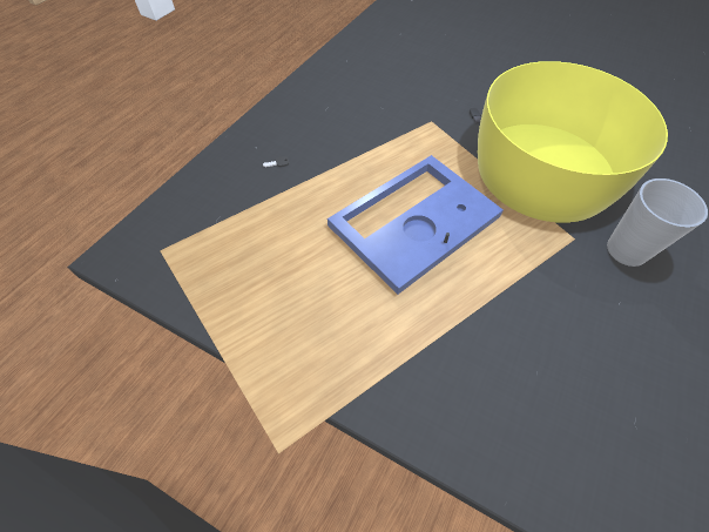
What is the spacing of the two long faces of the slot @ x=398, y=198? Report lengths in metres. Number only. 0.05
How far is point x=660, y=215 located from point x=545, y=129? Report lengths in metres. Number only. 0.25
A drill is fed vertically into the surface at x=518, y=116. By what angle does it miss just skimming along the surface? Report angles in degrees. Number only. 15
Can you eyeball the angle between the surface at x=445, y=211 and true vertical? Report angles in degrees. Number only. 90
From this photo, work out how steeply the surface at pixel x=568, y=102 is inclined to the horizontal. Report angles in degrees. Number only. 82
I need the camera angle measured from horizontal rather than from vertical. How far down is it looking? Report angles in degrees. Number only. 56
